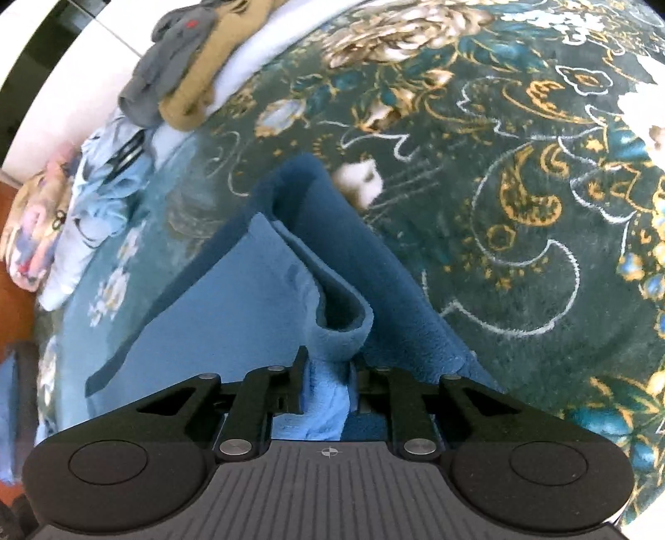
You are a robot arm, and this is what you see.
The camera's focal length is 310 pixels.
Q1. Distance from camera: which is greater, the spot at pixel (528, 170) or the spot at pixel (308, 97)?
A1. spot at pixel (308, 97)

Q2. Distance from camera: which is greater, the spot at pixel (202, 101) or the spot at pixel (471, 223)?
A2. spot at pixel (202, 101)

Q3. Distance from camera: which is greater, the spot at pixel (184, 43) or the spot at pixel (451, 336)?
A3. spot at pixel (184, 43)

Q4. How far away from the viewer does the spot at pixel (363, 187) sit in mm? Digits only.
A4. 222

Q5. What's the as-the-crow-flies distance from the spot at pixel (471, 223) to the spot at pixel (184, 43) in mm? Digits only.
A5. 495

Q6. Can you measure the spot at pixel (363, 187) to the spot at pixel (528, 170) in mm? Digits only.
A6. 120

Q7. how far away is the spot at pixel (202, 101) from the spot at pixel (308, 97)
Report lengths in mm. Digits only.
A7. 205

